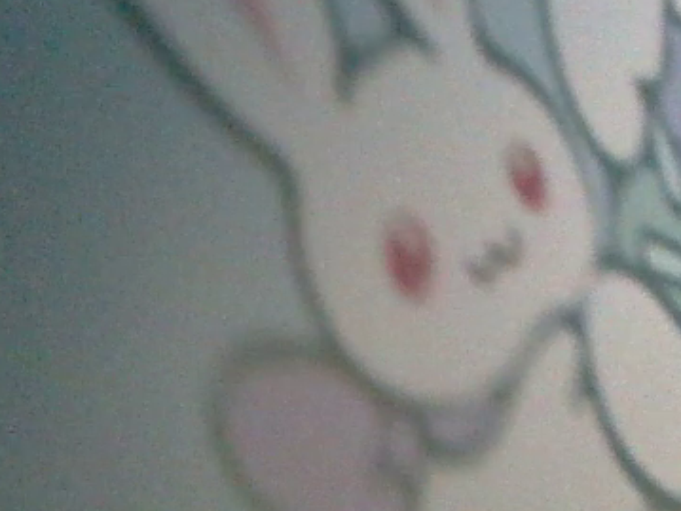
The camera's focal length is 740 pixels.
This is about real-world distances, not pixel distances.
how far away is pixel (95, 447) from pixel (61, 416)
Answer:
0.002 metres.
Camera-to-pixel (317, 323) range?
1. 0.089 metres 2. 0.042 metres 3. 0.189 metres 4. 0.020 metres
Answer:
2
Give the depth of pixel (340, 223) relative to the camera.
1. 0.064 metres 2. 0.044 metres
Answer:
2
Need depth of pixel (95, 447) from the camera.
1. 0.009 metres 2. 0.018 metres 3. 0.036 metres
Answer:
3
